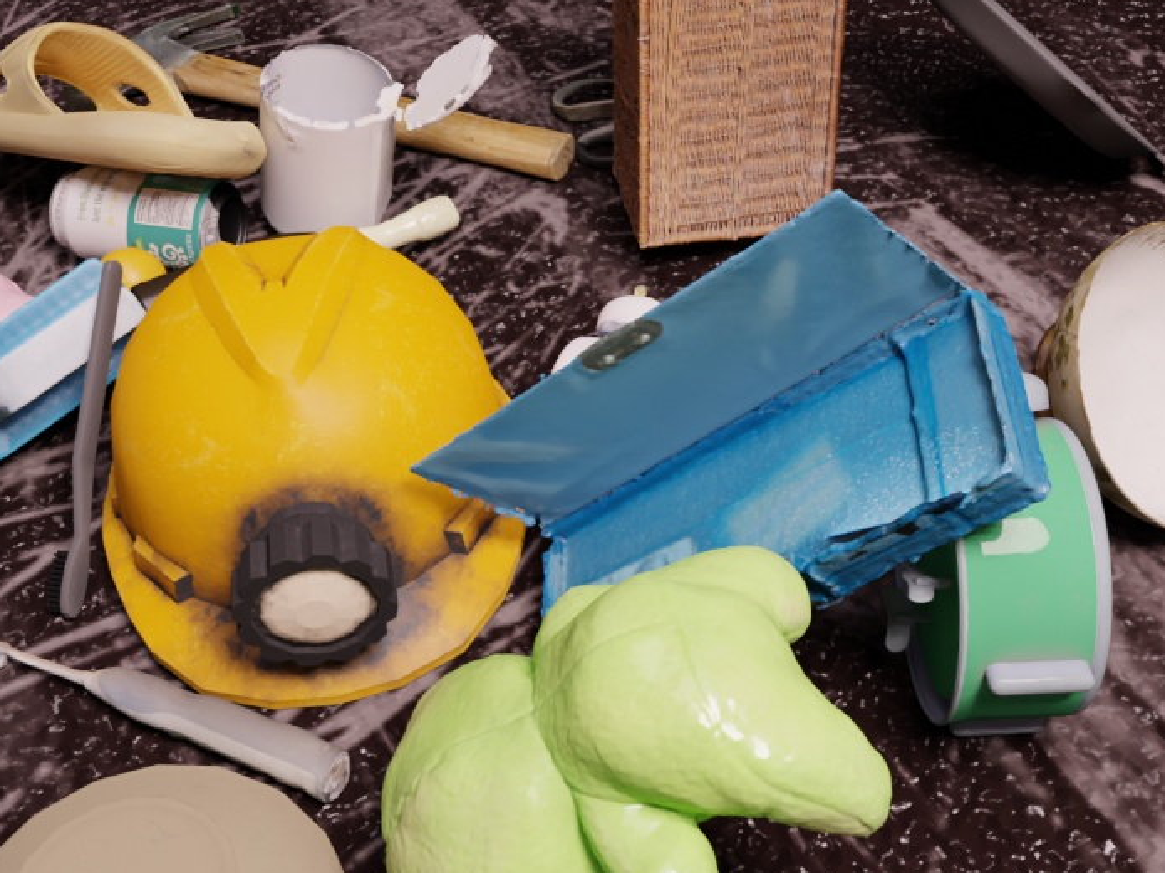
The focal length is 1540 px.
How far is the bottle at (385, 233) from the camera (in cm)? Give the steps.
Opposite edges: (130, 277), (460, 223)
True size parallel to the image plane ≈ 18.5 cm
Apparent size = √((460 - 130)² + (277 - 223)²) = 334 px
Depth = focal length × true size / apparent size = 1540 × 18.5 / 334 = 85.3 cm
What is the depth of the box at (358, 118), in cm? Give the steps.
Opposite edges: (260, 74), (491, 74)
True size parallel to the image plane ≈ 13.0 cm
Apparent size = 491 - 260 = 231 px
Depth = focal length × true size / apparent size = 1540 × 13.0 / 231 = 86.7 cm
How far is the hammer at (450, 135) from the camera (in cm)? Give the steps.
Opposite edges: (134, 34), (572, 139)
True size parallel to the image plane ≈ 29.0 cm
Apparent size = √((572 - 134)² + (139 - 34)²) = 450 px
Depth = focal length × true size / apparent size = 1540 × 29.0 / 450 = 99.2 cm
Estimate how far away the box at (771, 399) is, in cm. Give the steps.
Opposite edges: (544, 600), (1001, 313)
True size parallel to the image plane ≈ 20.6 cm
Apparent size = √((1001 - 544)² + (600 - 313)²) = 540 px
Depth = focal length × true size / apparent size = 1540 × 20.6 / 540 = 58.7 cm
